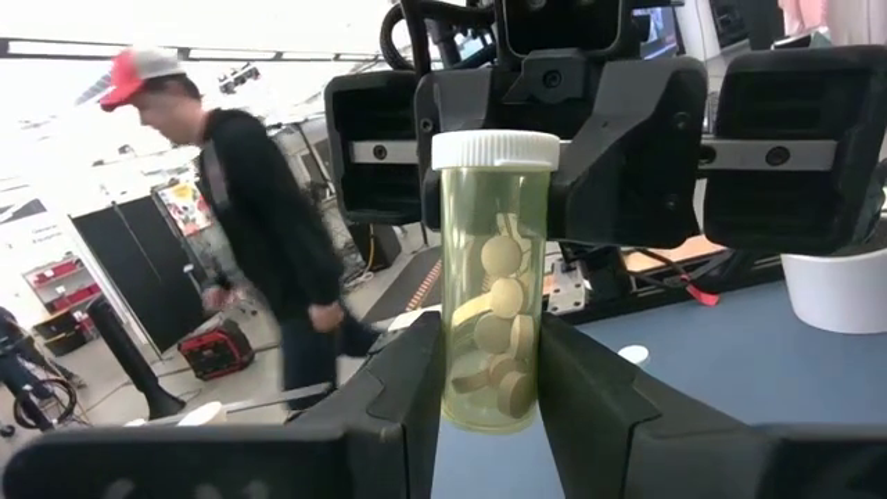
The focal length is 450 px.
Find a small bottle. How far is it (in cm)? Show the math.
Position in the image: (494, 164)
Edges: (496, 130), (496, 433)
Apparent span = 433 - 130 = 303 px
True span: about 6.1 cm
Depth = focal length * true span / apparent span = 450 * 6.1 / 303 = 9.1 cm
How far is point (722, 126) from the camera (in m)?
0.15
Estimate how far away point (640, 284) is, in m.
0.57
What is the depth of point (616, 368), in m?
0.07
